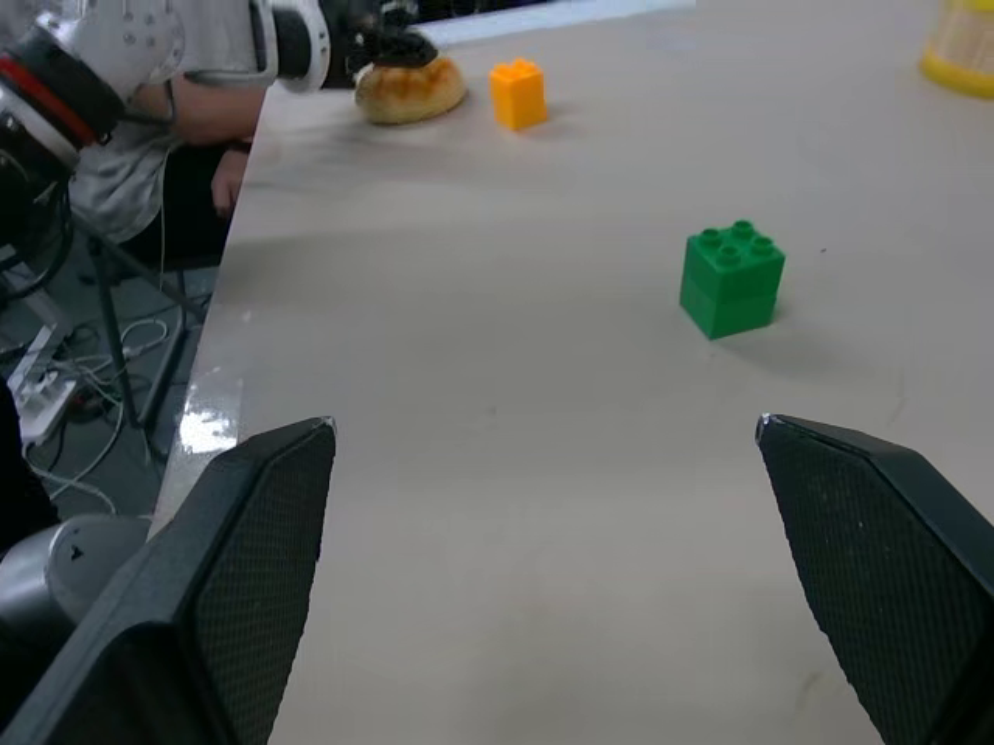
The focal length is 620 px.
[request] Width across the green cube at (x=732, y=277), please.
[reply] 4.1 centimeters
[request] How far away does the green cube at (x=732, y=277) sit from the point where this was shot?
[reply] 25.3 centimeters
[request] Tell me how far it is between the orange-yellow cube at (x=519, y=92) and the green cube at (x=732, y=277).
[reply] 27.6 centimeters
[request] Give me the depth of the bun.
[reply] 50.0 centimeters
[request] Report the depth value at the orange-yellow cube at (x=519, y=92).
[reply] 45.7 centimeters
